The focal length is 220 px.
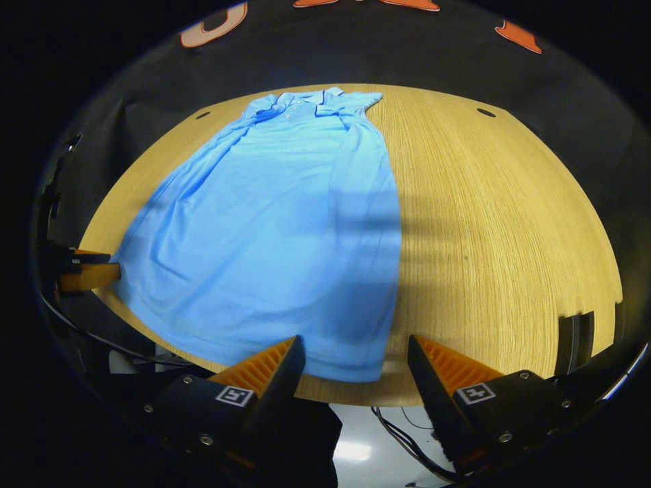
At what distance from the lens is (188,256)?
0.593ft

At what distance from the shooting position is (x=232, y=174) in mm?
240

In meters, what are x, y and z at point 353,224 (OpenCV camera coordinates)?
(0.023, -0.018, 0.174)

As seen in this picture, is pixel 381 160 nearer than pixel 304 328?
No

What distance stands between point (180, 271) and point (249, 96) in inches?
26.77

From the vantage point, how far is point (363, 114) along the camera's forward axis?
28.5 centimetres

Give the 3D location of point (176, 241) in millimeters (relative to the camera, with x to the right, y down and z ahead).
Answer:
(-160, -4, 193)

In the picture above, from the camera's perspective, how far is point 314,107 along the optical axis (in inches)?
13.44

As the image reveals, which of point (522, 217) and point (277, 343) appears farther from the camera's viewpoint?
point (522, 217)

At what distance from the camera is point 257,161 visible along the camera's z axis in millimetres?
248

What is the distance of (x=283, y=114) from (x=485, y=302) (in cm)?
44.0

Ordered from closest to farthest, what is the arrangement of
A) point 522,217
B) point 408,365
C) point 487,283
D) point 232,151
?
1. point 408,365
2. point 487,283
3. point 522,217
4. point 232,151

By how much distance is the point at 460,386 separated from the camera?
6.2cm

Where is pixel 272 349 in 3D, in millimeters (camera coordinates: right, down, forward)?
(-34, 71, 115)

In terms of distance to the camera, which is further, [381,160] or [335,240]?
[381,160]

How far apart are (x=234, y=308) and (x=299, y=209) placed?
110 mm

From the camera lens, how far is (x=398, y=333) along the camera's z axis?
0.129 metres

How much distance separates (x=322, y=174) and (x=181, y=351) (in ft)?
0.781

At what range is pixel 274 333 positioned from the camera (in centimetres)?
13.6

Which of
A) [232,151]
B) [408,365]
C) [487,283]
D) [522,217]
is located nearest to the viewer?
[408,365]

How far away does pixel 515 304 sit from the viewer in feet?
0.391

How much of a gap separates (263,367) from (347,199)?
0.529 ft
